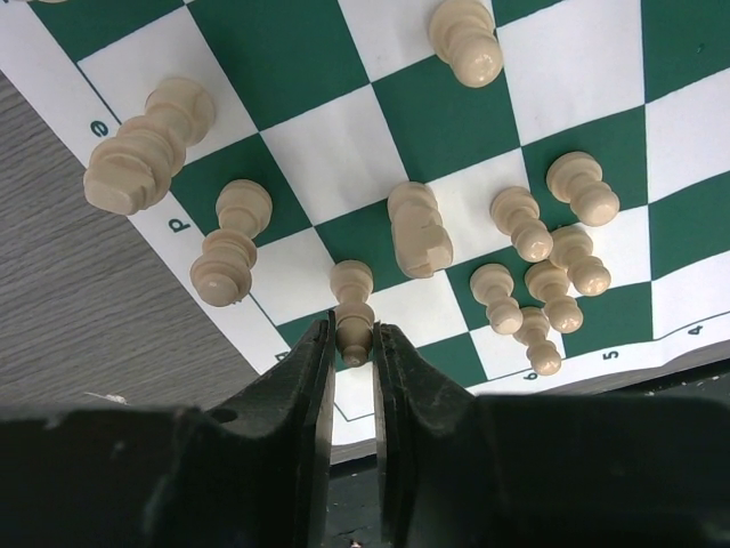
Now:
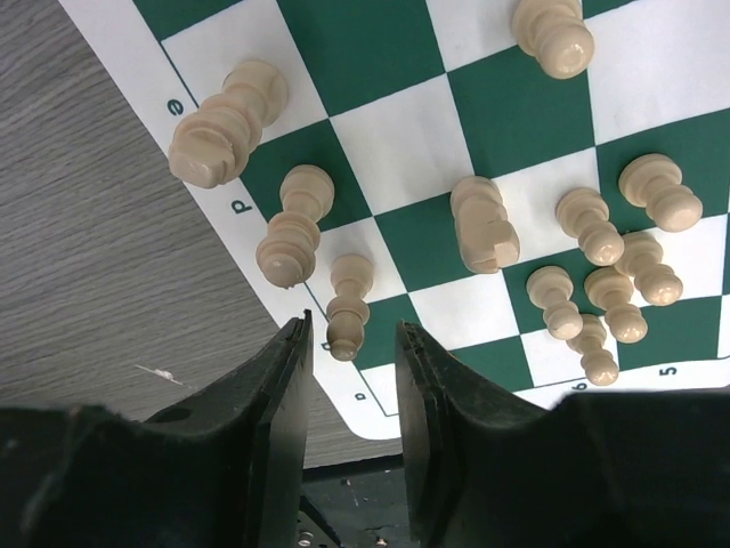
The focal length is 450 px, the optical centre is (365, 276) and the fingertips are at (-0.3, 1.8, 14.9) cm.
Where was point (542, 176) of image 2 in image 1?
[474, 178]
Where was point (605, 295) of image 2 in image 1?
[543, 288]
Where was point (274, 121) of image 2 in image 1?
[201, 139]
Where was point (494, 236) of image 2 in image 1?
[427, 240]
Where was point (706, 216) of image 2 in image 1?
[627, 208]
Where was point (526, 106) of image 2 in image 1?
[451, 112]
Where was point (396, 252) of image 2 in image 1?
[338, 261]
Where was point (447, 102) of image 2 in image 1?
[375, 111]
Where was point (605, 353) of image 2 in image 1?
[548, 343]
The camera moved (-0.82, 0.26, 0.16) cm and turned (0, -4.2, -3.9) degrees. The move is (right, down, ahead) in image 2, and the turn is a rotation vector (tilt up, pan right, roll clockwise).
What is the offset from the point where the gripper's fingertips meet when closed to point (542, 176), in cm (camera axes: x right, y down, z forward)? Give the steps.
Match in image 1: (474, 178)
Lens distortion: small
Corrected for the turn = (474, 178) rotated by (0, 4.2, 3.9) degrees = (516, 185)
Shift in x = 516 − 542 = -26 px
Pixels from centre = 516 − 365 = 151 px
Depth = (focal length × move right − pixels from centre × move ahead) ÷ shift = (450 × (-0.82) − 151 × 0.16) ÷ (-26) = (-369 − 24.16) ÷ (-26) = -393.16 ÷ (-26) = 15.1 cm
Right of the camera = (x − centre x) × depth ÷ focal length = (542 − 365) × 15.1 ÷ 450 = 5.9 cm
Down from the camera = (y − centre y) × depth ÷ focal length = (176 − 276) × 15.1 ÷ 450 = -3.4 cm
From the fingertips = (right, down, depth) − fingertips = (5.9, -3.4, 15.1) − (-0.3, 1.8, 14.9) = (6.2, -5.2, 0.2) cm
Would closing now pinch that exact spot? no
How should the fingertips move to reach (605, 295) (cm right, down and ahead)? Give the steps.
Match in image 1: (543, 288)
Lens distortion: small
Corrected for the turn = (543, 288) rotated by (0, 4.2, 3.9) degrees = (581, 302)
Shift in x = 581 − 605 = -24 px
Pixels from centre = 581 − 365 = 216 px
Depth = (focal length × move right − pixels from centre × move ahead) ÷ shift = (450 × (-0.82) − 216 × 0.16) ÷ (-24) = (-369 − 34.56) ÷ (-24) = -403.56 ÷ (-24) = 16.8 cm
Right of the camera = (x − centre x) × depth ÷ focal length = (605 − 365) × 16.8 ÷ 450 = 9.0 cm
Down from the camera = (y − centre y) × depth ÷ focal length = (295 − 276) × 16.8 ÷ 450 = 0.7 cm
From the fingertips = (right, down, depth) − fingertips = (9.0, 0.7, 16.8) − (-0.3, 1.8, 14.9) = (9.3, -1.1, 1.9) cm
Would closing now pinch that exact spot? no
